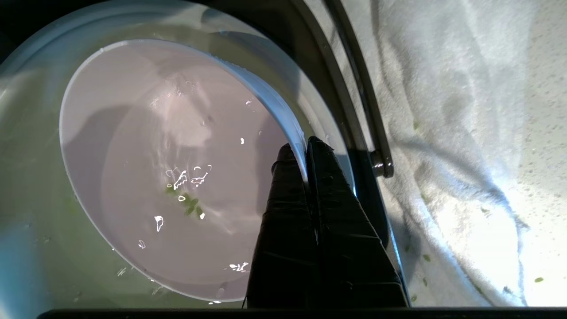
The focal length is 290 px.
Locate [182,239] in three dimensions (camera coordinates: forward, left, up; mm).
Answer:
(186, 67, -52)

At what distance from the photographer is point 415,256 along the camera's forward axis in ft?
0.926

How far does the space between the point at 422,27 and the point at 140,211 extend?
272 millimetres

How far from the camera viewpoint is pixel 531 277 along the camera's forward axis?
28.0cm

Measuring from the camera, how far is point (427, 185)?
0.266m

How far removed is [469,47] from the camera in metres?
0.257

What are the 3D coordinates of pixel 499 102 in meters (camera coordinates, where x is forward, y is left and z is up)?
(0.265, -0.202, 0.055)

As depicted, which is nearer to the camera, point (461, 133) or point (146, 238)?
point (146, 238)

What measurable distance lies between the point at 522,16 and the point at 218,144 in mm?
294

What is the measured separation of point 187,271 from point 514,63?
12.94 inches

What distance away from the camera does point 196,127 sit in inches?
7.14

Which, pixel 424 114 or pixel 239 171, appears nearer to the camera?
pixel 239 171

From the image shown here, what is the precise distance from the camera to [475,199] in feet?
0.863

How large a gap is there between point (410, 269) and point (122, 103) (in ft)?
0.962

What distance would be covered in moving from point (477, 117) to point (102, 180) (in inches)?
12.31

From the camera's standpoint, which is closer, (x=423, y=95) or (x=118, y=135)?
(x=118, y=135)

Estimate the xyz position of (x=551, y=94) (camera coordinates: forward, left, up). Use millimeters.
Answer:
(267, -251, 63)

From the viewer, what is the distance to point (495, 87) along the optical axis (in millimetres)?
263

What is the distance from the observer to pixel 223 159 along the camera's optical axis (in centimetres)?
18.2

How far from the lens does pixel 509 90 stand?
0.868 ft

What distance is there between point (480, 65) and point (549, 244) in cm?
18.9
